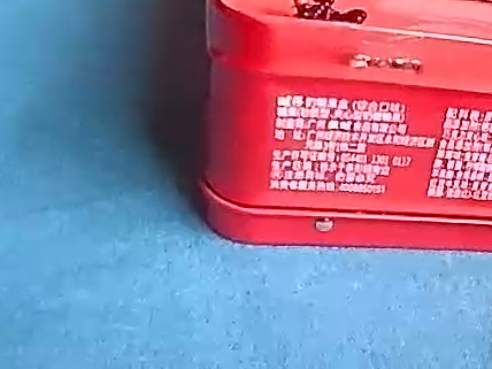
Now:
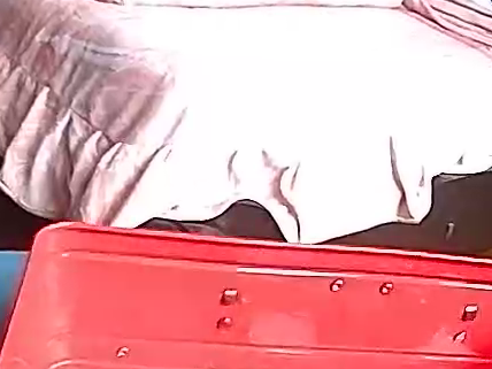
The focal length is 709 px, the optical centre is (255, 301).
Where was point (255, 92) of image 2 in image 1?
out of view
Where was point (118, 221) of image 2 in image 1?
hidden
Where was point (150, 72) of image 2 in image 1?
out of view
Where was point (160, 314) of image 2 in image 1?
out of view
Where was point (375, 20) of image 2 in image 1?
out of view
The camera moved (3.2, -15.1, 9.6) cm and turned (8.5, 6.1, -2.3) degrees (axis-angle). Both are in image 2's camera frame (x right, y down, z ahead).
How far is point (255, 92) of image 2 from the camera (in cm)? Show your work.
Same point in image 1: out of view, so can't triangulate
Depth ≈ 87.8 cm
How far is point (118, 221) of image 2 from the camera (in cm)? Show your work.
Same point in image 1: hidden, so can't triangulate
Depth ≈ 83.1 cm
